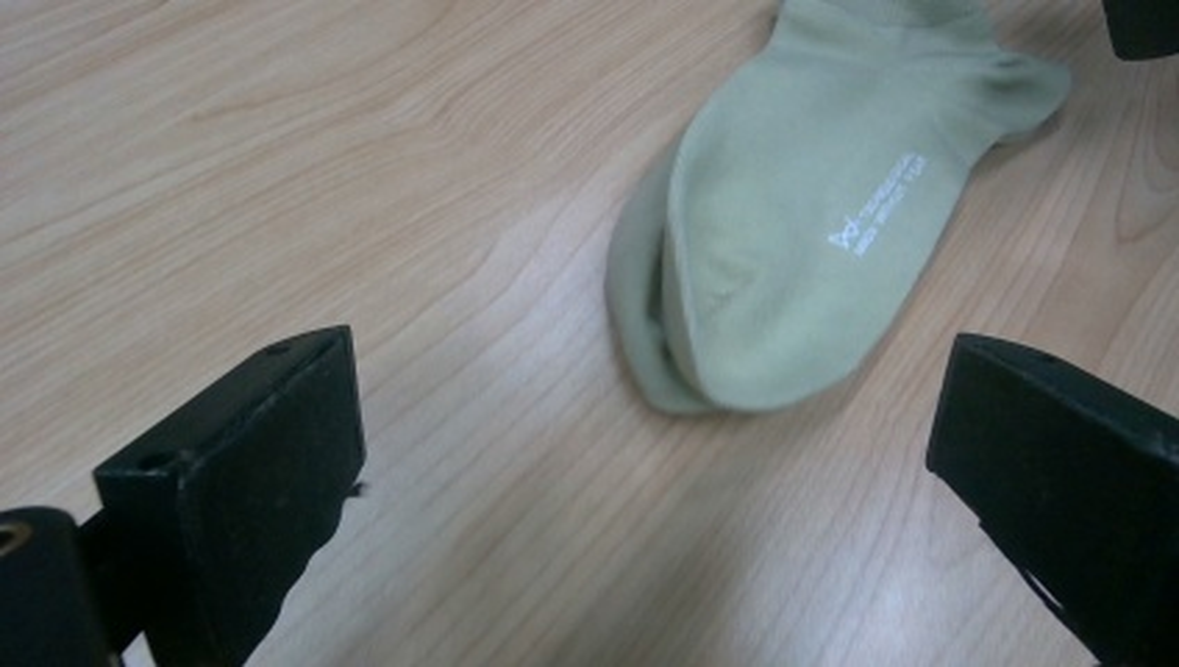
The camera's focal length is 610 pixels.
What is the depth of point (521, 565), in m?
0.126
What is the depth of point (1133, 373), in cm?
16.0
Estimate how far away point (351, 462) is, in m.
0.087
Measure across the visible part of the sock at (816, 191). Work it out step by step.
Real size ≈ 7.3 cm
Edges: (704, 106), (918, 269)
Apparent size = √((918 − 704)² + (269 − 106)²) = 269 px
